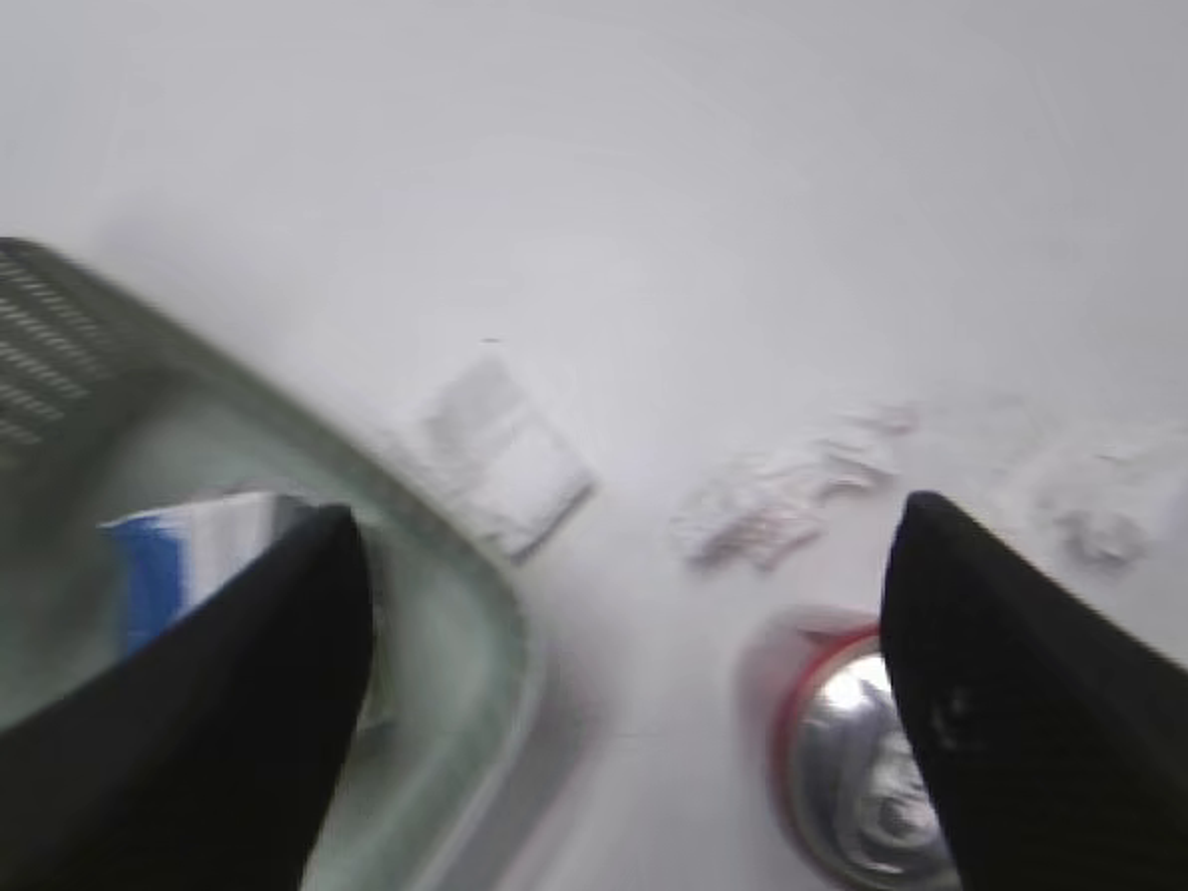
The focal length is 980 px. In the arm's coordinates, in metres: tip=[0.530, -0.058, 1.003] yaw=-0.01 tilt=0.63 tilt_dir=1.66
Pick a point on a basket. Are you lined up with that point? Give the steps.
Basket: pixel (126, 417)
Where the gripper would land if lowered vertically: (665, 577)
Gap right in the picture ~ -0.192 m
Gap up in the picture ~ 0.058 m
Picture right, in the arm's axes = (cos(yaw), sin(yaw)) = (cos(-0.01), sin(-0.01)) = (1.000, -0.010)
Picture up, in the arm's axes = (-sin(yaw), cos(yaw)) = (0.010, 1.000)
Move = gap right * picture right + gap up * picture up = -0.192 * (1.000, -0.010) + 0.058 * (0.010, 1.000) = (-0.191, 0.060) m
New position = tip + move = (0.530, -0.058) + (-0.191, 0.060) = (0.339, 0.002) m
Distance to move = sqrt((-0.191)**2 + 0.060**2) = 0.200 m
Lined up (within 0.02 m)? 0.200 >= 0.02, so no
